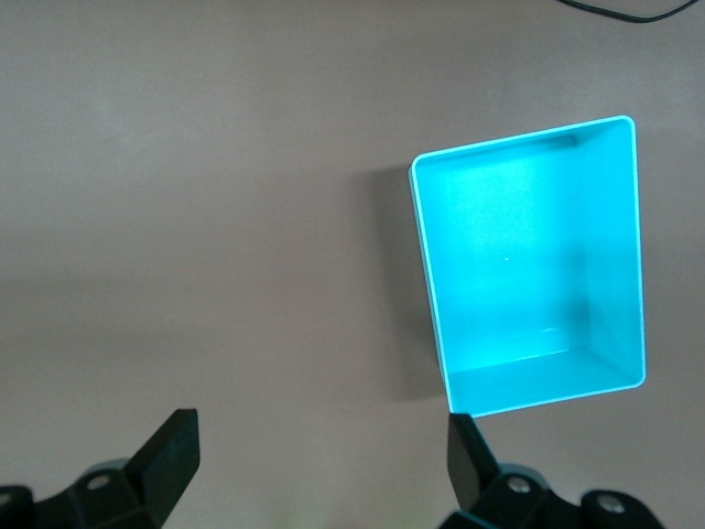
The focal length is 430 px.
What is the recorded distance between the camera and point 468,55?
527 mm

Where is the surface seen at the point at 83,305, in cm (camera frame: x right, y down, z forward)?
(-37.5, 5.5, 58.3)

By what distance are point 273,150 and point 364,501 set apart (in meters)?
0.53

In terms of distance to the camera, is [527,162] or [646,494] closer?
[527,162]

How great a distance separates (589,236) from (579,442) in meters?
0.31

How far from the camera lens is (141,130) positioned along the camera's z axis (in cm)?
54.0

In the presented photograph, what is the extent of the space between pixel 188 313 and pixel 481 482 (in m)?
0.54

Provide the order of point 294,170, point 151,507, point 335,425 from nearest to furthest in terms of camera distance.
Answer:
point 151,507, point 294,170, point 335,425

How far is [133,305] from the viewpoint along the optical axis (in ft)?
1.92

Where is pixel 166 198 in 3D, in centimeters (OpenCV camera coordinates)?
(-24.7, -8.8, 55.7)

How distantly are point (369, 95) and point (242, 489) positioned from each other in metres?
0.60

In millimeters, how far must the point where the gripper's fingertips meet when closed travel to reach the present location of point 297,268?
422

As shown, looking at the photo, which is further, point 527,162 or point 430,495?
point 430,495

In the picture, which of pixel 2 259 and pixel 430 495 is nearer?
pixel 2 259

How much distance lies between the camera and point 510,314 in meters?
0.59

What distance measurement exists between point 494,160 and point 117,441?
0.67 m

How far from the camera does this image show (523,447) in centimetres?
63.4

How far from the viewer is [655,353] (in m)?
0.61

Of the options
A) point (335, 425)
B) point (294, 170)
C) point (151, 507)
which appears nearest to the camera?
point (151, 507)

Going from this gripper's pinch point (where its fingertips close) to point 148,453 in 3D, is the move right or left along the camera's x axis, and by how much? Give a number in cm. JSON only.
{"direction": "left", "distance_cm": 4.8}

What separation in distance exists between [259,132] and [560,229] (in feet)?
1.37

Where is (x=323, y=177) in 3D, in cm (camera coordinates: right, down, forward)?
(-4.1, -11.5, 55.4)

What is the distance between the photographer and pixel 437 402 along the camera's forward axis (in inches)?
24.34

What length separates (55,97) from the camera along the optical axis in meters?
0.53

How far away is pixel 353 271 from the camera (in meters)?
0.58

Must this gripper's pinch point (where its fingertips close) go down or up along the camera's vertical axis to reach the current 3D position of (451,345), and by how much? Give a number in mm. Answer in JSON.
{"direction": "down", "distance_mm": 52}

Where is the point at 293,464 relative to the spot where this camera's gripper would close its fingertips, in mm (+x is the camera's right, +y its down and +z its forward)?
(-81, 237, 471)
